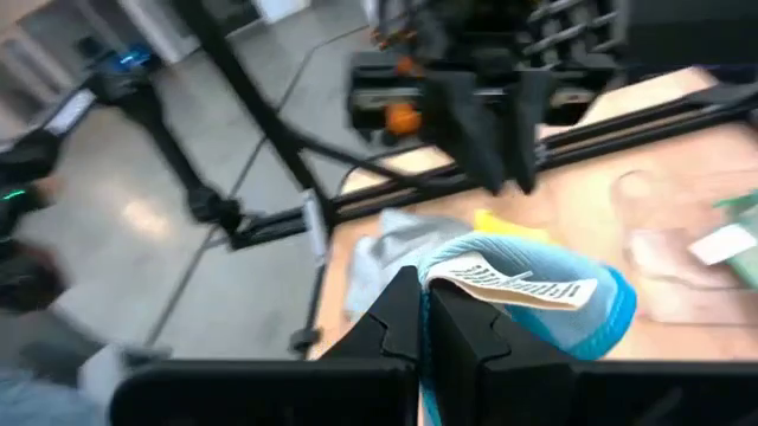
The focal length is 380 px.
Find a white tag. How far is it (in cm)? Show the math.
Pixel: (495, 288)
Edge pixels: (435, 266), (587, 300)
Size in pixels = √((587 − 435)² + (300 − 266)²) = 156 px
Actual size ≈ 3.6 cm
Distance = focal length × actual size ÷ size in pixels = 380 × 3.6 ÷ 156 = 8.8 cm
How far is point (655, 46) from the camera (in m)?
1.748
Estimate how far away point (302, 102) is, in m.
3.719
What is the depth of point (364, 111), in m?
0.257
